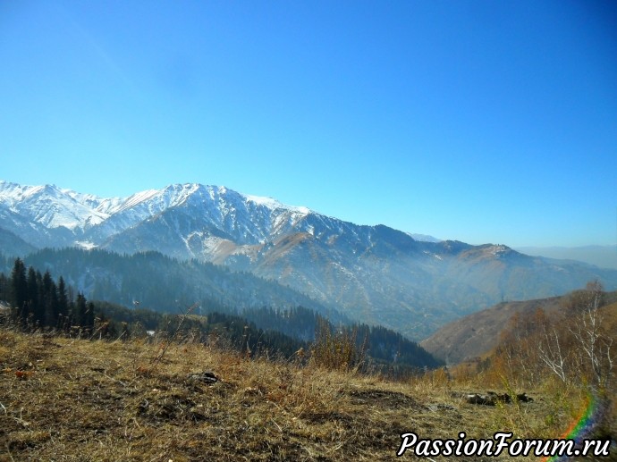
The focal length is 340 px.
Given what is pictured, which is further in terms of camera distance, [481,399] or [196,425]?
[481,399]

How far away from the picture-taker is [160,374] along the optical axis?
19.2 feet

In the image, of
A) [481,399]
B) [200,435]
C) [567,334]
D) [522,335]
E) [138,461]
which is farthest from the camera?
[522,335]

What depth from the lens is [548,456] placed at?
4277 millimetres

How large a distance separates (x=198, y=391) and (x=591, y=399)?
5.91 meters

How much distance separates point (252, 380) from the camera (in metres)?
6.13

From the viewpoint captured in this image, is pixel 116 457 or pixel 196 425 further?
pixel 196 425

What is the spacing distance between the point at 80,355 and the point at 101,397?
2.29 meters

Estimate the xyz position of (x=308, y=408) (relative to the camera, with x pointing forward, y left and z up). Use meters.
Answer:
(5.17, -0.01, -2.68)

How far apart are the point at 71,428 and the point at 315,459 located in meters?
2.79

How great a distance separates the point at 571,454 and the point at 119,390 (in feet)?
19.4

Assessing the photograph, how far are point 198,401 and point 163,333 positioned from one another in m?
4.47

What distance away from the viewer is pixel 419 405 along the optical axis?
642 centimetres

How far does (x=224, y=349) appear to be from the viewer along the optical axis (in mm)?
8797

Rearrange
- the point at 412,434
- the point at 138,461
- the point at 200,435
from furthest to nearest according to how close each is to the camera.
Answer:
the point at 412,434 → the point at 200,435 → the point at 138,461

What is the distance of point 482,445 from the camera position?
189 inches

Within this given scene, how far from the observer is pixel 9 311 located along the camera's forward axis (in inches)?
347

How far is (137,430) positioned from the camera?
4027 millimetres

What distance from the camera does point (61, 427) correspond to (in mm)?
3889

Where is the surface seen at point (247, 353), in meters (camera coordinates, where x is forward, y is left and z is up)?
(8.09, 1.44, -2.88)

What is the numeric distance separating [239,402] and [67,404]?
223 centimetres

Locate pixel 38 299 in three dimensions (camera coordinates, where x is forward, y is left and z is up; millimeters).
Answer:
(51781, 40786, -10382)
